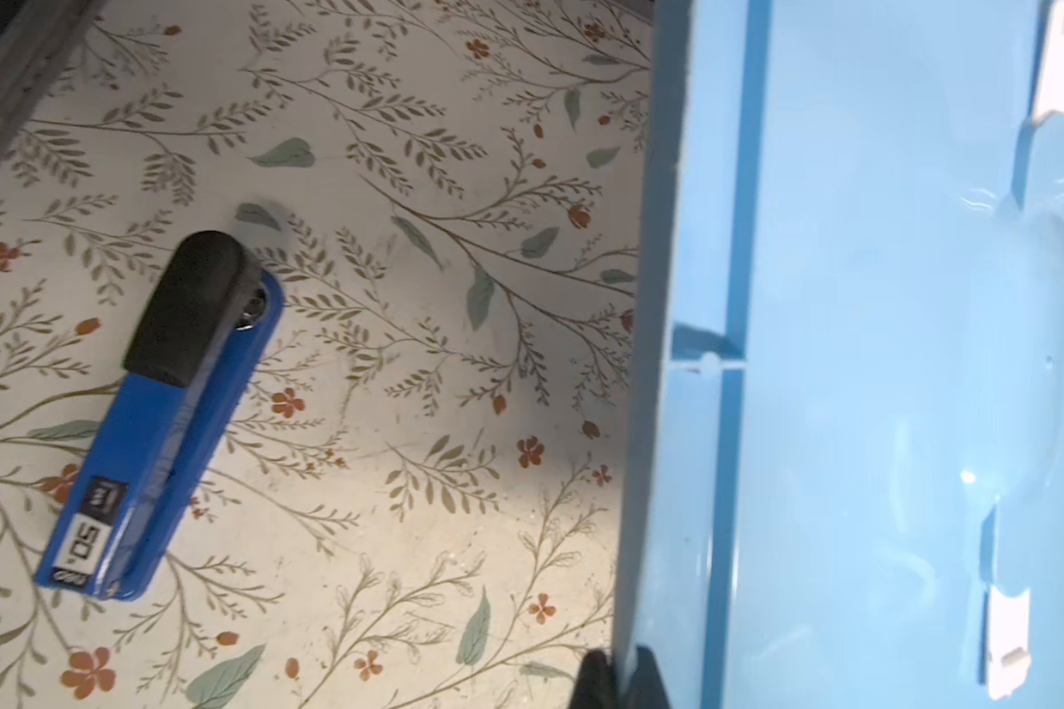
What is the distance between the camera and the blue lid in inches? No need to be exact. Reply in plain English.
Around 5 inches.
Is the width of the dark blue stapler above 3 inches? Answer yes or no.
no
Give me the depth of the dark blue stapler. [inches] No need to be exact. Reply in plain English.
It's about 10 inches away.
